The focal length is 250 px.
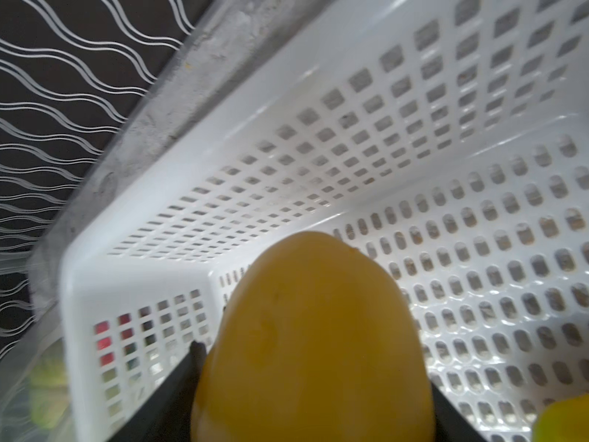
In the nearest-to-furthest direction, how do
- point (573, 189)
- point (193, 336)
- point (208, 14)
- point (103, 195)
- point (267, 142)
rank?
point (267, 142), point (573, 189), point (193, 336), point (208, 14), point (103, 195)

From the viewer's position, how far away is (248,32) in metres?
0.216

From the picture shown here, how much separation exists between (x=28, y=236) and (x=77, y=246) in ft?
1.861

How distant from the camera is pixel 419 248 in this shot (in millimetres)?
150

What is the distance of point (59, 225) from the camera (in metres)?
0.440

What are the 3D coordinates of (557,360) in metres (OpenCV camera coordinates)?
(0.129, 0.064, 0.122)

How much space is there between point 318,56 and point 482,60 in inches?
2.24

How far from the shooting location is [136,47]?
0.916ft

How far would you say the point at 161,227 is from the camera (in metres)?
0.144

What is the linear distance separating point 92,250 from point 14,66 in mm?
252

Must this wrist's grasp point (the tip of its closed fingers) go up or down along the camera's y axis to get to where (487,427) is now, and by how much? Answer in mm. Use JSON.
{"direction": "down", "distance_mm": 59}

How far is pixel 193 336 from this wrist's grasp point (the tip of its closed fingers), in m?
0.157

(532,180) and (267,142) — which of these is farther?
(532,180)

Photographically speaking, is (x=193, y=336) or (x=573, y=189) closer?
(x=573, y=189)

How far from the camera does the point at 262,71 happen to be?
0.263 ft

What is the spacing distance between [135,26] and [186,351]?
0.312 meters

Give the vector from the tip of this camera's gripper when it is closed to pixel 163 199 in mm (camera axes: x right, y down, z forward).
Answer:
(-62, -57, 23)

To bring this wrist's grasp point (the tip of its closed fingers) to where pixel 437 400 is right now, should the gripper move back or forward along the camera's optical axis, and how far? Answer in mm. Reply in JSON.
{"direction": "back", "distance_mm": 29}

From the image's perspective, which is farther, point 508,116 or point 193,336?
point 193,336

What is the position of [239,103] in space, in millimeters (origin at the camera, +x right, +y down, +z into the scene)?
(-19, -39, 86)

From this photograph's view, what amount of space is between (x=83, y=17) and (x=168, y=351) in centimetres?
30.7

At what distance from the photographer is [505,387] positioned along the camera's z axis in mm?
133

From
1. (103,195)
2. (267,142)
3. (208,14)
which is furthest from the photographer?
(103,195)

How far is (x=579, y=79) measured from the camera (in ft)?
0.323

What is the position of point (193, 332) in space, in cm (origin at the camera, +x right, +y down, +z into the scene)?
(-8.8, 9.1, 21.9)

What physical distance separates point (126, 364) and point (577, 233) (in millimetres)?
281

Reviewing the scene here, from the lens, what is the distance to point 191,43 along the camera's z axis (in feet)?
0.876
